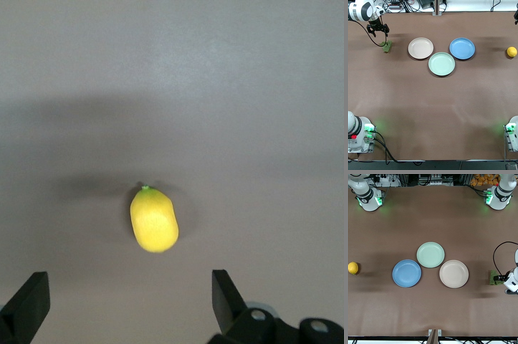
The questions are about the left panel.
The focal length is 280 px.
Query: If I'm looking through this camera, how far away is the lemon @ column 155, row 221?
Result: about 34.5 cm
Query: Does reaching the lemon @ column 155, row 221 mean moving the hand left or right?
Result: right
